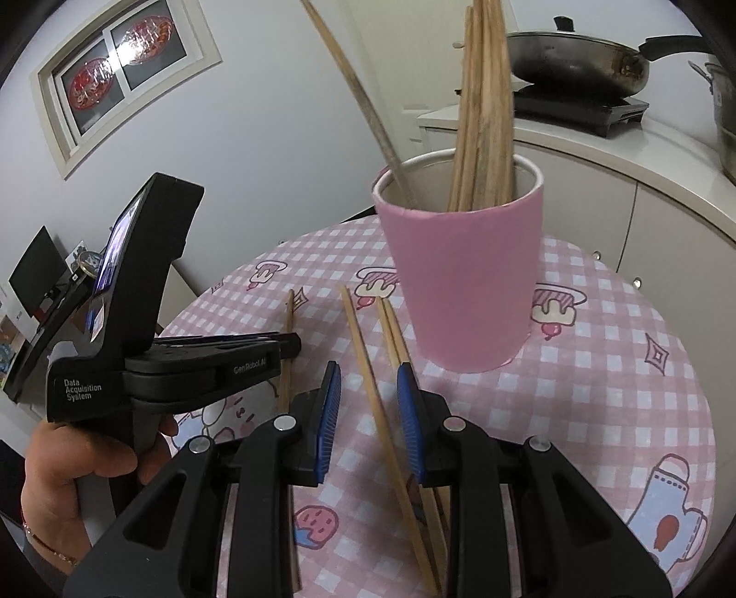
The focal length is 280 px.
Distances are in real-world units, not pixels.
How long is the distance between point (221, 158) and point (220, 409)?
1.39 meters

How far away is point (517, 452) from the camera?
6.4 centimetres

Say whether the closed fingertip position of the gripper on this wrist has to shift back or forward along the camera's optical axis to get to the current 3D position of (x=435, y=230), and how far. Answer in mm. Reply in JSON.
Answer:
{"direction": "back", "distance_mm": 31}

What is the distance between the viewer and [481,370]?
0.16m

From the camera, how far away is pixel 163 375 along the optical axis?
7.9 centimetres

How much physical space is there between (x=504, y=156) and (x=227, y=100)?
1.46 metres

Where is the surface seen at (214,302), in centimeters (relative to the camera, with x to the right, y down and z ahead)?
(-18.5, 0.4, 31.2)

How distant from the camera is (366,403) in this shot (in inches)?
6.60

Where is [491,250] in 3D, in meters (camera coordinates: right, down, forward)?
(0.047, -0.019, 0.098)

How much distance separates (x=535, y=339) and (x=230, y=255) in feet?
5.18

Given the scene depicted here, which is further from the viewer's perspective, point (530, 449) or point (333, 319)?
point (333, 319)

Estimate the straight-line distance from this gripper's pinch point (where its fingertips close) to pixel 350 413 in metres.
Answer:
0.05

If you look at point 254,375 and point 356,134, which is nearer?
point 254,375

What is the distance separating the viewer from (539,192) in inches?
3.62

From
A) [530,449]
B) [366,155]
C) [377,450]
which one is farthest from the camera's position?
[366,155]

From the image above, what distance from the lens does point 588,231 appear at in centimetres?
26.7

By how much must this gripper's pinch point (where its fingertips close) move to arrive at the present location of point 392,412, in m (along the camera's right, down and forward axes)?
(0.014, 0.030, 0.029)

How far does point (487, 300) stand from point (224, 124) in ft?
4.87

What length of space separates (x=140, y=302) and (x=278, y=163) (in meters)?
1.46

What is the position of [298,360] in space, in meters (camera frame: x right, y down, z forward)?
(-0.051, 0.046, 0.208)

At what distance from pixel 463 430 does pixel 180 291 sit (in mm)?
1444

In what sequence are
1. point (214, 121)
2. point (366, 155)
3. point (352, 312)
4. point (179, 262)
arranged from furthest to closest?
point (366, 155)
point (179, 262)
point (214, 121)
point (352, 312)

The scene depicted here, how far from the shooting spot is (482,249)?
98 mm

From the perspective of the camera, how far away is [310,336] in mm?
223

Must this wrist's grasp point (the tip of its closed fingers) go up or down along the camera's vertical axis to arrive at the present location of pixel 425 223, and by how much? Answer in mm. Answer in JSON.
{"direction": "up", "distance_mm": 64}

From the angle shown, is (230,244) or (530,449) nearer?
(530,449)

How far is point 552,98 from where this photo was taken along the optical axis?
0.818 ft
